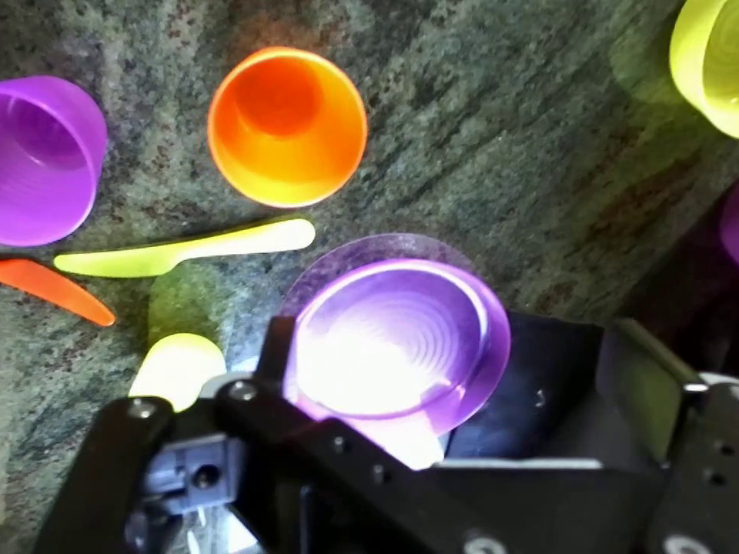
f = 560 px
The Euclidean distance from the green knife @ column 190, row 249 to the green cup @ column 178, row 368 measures 8.1cm.
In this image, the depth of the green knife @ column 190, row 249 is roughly 37.9cm.
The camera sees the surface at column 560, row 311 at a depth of 47.8cm.
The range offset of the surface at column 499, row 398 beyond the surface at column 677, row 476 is 42.9cm.
